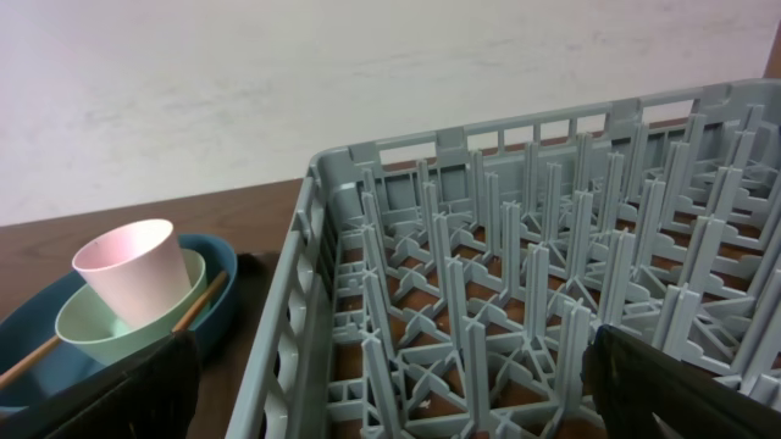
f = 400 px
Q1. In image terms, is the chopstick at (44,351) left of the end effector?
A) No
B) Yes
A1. B

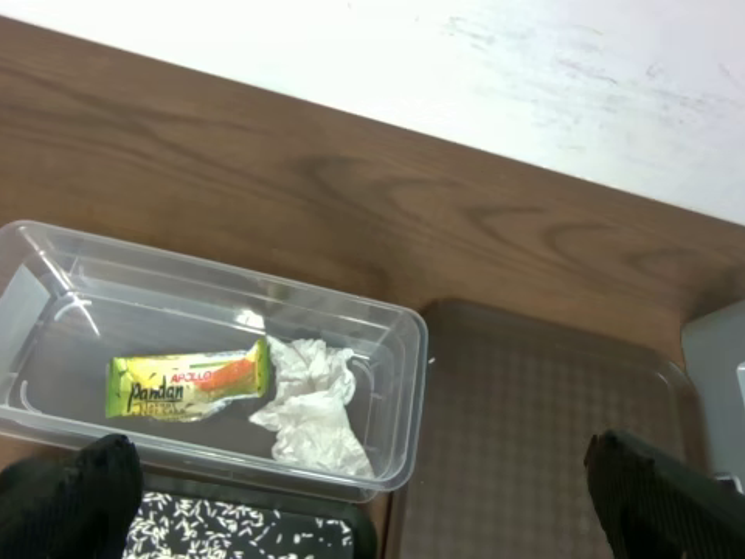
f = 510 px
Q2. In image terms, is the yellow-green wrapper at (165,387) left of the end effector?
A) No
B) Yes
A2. B

